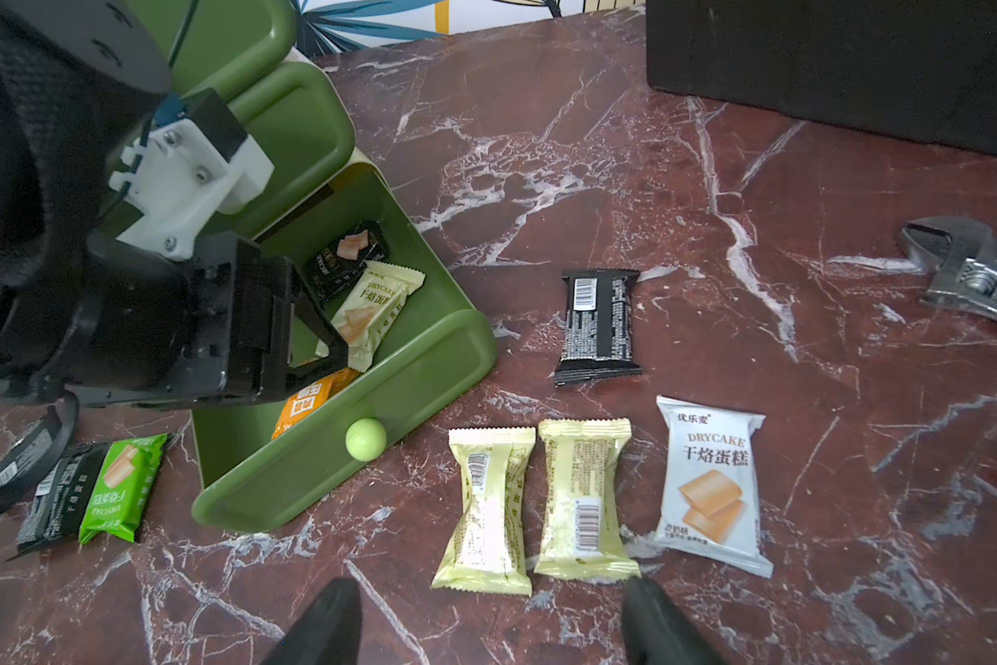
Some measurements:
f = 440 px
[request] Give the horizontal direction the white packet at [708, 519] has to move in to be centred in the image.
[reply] left
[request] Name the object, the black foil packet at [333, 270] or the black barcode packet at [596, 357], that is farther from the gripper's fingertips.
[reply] black foil packet
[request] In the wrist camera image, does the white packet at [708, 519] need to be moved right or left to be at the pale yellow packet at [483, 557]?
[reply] left
